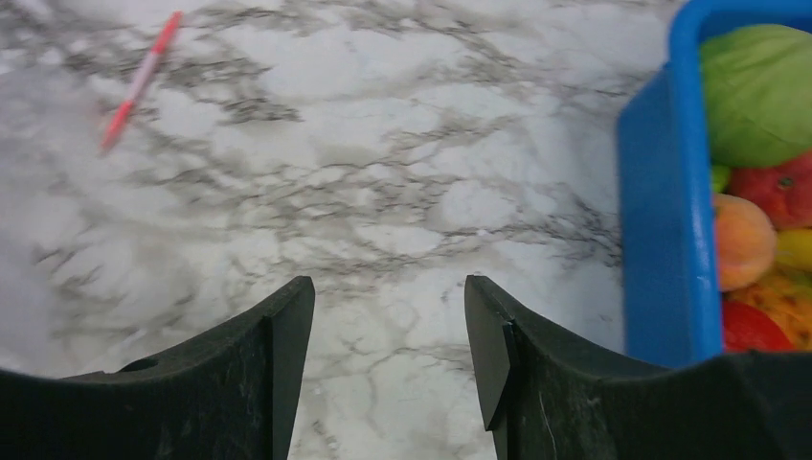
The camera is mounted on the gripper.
* **the fruit at pixel [745, 234] forward separation from fingertips along the approach axis:** 8.9 cm
* **the fruit at pixel [745, 234] left-right relation to gripper:** Right
